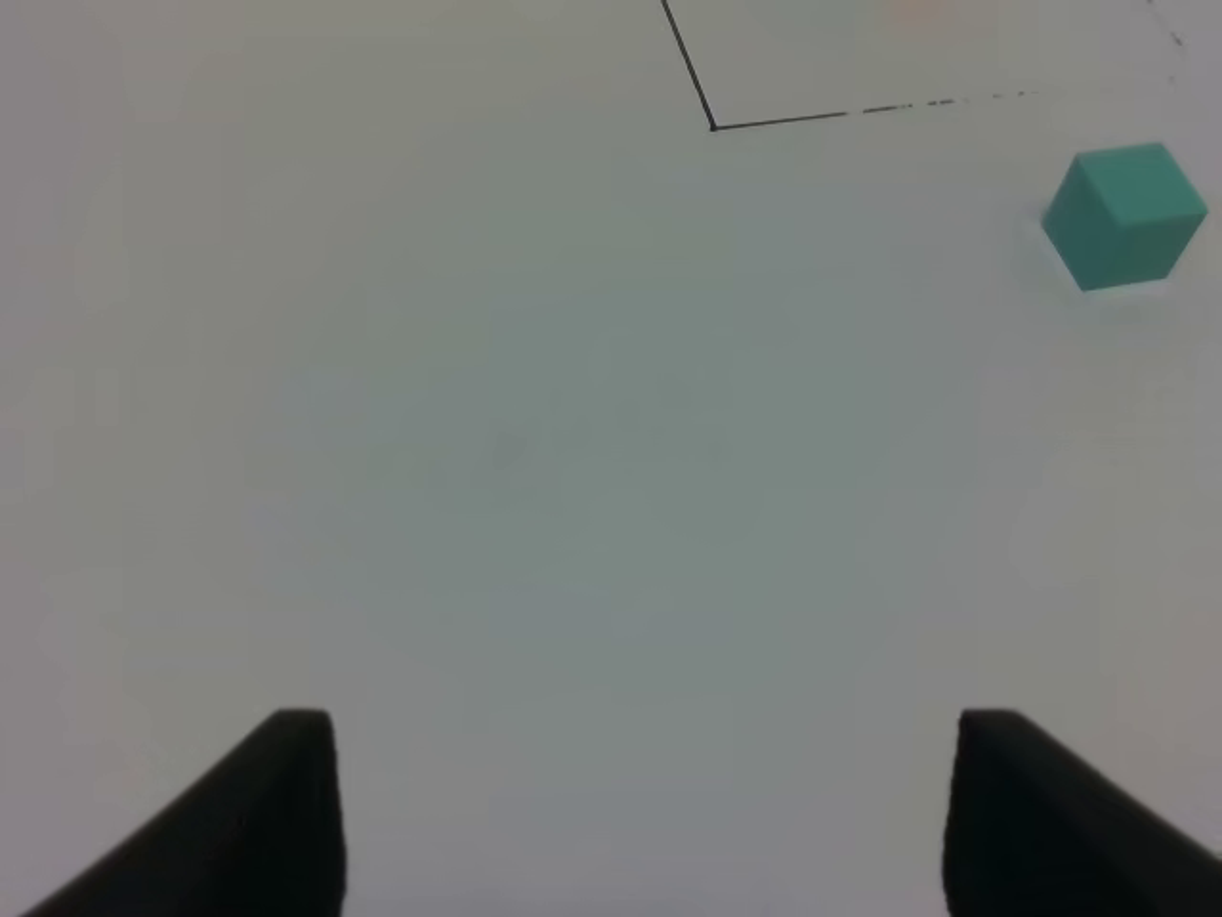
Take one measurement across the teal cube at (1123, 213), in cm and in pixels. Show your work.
Physical size: about 5.6 cm
Edges: (1114, 149), (1134, 283)
Size in the image = sqrt((1134 - 1114)^2 + (283 - 149)^2) = 135 px
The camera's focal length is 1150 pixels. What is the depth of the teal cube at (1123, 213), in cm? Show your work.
Distance from the camera = focal length * physical size / size in the image = 1150 * 5.6 / 135 = 47.7 cm
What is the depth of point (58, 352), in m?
0.437
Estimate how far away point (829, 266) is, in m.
0.489
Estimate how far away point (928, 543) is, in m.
0.411
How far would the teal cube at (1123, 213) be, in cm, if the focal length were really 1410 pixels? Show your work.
Distance from the camera = focal length * physical size / size in the image = 1410 * 5.6 / 135 = 58.5 cm
